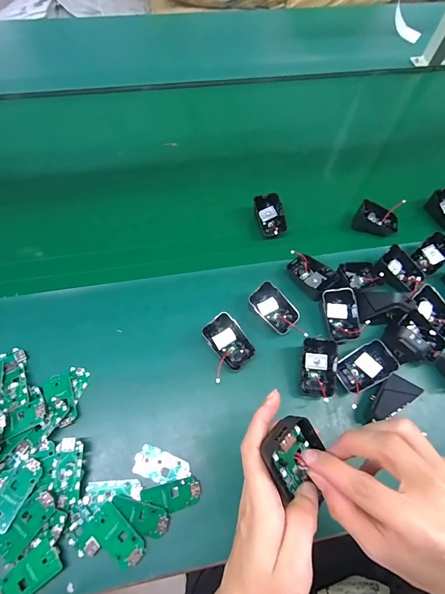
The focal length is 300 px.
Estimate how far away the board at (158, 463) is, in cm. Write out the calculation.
Edge pixels: (137, 452), (189, 477)
Actual span ≈ 6.4 cm
Span in pixels = √((189 − 137)² + (477 − 452)²) = 58 px
Distance from the camera = focal length × actual span ÷ span in pixels = 300 × 6.4 ÷ 58 = 33.1 cm
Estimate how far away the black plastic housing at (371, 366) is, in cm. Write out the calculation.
Edge pixels: (340, 383), (390, 351)
Actual span ≈ 7.4 cm
Span in pixels = √((390 − 340)² + (383 − 351)²) = 59 px
Distance from the camera = focal length × actual span ÷ span in pixels = 300 × 7.4 ÷ 59 = 37.6 cm
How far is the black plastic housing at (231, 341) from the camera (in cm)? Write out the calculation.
Edge pixels: (211, 320), (248, 361)
Actual span ≈ 7.2 cm
Span in pixels = √((248 − 211)² + (361 − 320)²) = 55 px
Distance from the camera = focal length × actual span ÷ span in pixels = 300 × 7.2 ÷ 55 = 39.3 cm
